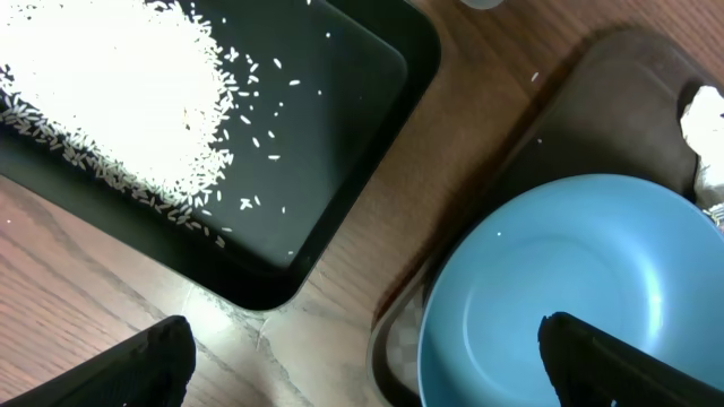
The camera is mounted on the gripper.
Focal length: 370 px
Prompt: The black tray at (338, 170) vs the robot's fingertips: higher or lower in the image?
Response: Higher

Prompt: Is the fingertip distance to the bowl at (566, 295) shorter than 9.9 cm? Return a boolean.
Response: False

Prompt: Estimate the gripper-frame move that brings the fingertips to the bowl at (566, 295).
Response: 14.0 cm to the right; 9.6 cm down; 13.0 cm forward

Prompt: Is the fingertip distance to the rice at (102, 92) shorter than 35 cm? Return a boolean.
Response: True

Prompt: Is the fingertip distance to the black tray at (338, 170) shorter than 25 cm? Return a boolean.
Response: True

